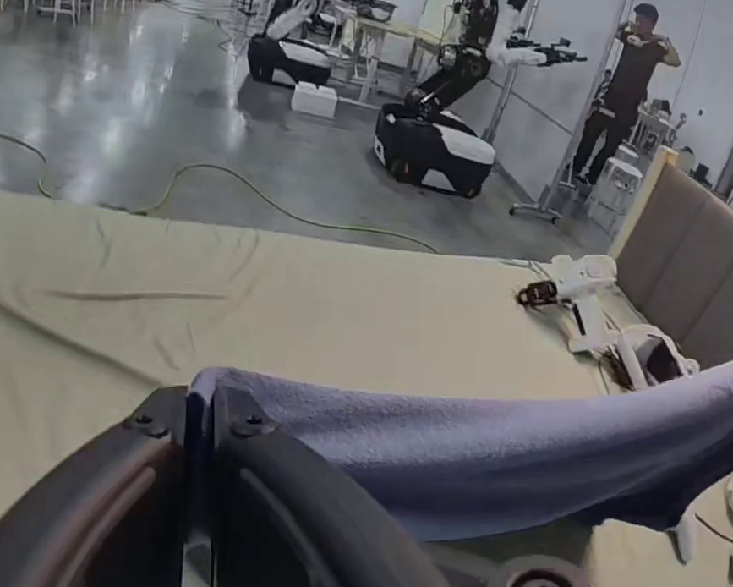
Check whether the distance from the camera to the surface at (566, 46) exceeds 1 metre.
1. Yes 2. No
1

